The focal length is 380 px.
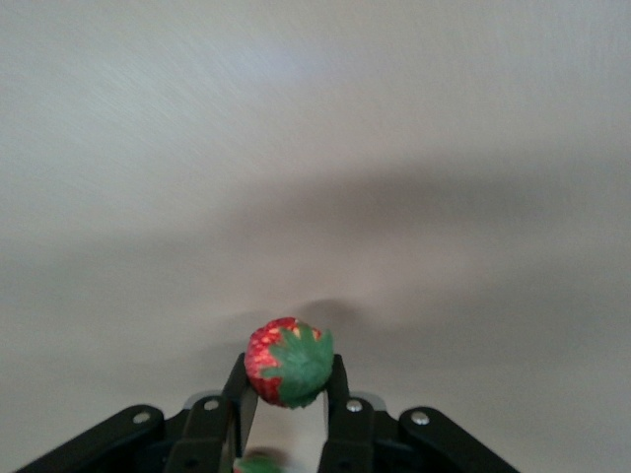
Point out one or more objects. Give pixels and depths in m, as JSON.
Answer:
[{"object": "green cap", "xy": [289, 362], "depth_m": 0.130}]

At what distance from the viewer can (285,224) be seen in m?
0.161

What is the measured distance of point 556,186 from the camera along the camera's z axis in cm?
15.3

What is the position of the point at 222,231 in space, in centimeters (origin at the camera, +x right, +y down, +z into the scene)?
(-4.1, -0.3, 16.3)

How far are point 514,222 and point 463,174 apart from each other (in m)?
0.030

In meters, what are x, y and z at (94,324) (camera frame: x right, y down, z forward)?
(-0.104, 0.040, 0.176)

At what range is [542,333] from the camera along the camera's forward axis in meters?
0.170

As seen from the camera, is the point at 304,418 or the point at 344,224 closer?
the point at 344,224

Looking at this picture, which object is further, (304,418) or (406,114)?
(304,418)

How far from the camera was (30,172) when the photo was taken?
157 millimetres

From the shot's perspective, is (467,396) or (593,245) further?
(467,396)

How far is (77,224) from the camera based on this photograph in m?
0.164

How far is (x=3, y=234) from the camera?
16.5cm

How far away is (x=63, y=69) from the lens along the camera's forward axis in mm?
147

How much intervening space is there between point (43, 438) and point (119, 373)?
5.8cm

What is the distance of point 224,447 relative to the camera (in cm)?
9.7

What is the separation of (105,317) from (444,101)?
6.86 inches

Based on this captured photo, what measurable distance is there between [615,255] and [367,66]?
130mm
